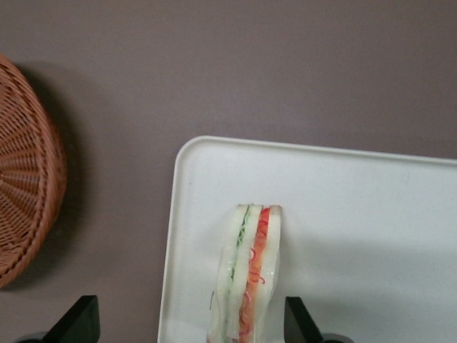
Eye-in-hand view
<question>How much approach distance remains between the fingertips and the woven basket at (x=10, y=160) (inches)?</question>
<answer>Roughly 9.0 in.</answer>
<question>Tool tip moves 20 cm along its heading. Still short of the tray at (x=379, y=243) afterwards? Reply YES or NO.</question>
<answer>NO</answer>
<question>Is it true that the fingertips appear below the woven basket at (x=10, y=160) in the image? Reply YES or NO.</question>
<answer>YES.</answer>
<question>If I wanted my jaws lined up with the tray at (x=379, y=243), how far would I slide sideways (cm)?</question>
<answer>About 17.2 cm right, I think.</answer>
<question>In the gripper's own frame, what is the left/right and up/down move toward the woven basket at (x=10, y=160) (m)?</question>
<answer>Move 0.237 m left and 0.062 m up.</answer>
